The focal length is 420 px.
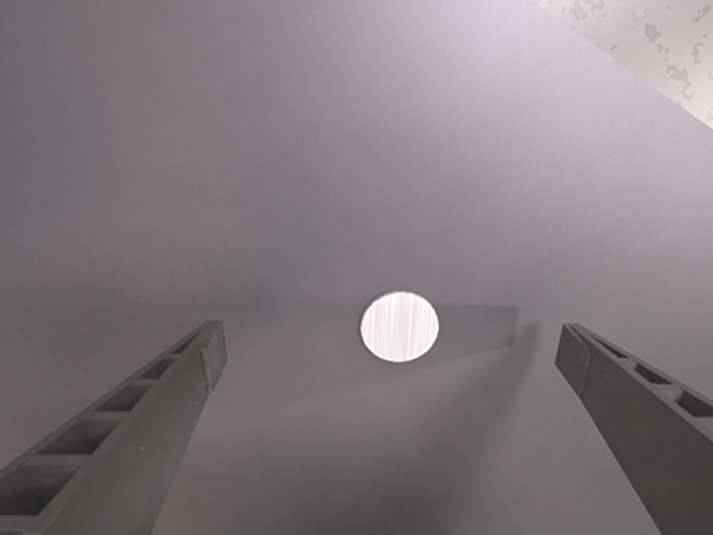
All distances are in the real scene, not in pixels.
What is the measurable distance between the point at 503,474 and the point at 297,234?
11.6 centimetres

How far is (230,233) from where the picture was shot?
123 millimetres

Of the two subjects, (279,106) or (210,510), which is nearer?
(279,106)

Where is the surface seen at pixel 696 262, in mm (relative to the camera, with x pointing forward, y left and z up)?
(125, -101, 1)

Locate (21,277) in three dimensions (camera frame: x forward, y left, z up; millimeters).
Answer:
(129, 102, -3)

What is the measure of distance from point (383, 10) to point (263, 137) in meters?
0.043

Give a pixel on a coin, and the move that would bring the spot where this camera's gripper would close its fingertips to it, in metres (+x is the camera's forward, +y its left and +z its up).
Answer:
(398, 326), offset (0.010, -0.003, 0.003)

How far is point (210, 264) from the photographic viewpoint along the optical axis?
0.126 m

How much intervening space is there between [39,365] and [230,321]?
67 mm

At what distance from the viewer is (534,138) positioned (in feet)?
0.371

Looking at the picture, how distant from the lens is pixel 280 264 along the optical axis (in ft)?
0.415

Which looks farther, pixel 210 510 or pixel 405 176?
pixel 210 510

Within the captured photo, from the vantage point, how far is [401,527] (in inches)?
6.52

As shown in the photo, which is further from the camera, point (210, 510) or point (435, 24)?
point (210, 510)

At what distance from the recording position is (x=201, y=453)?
153 mm

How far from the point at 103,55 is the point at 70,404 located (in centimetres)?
11.3

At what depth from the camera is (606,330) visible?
0.439ft

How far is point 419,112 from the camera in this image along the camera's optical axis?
11.1 centimetres
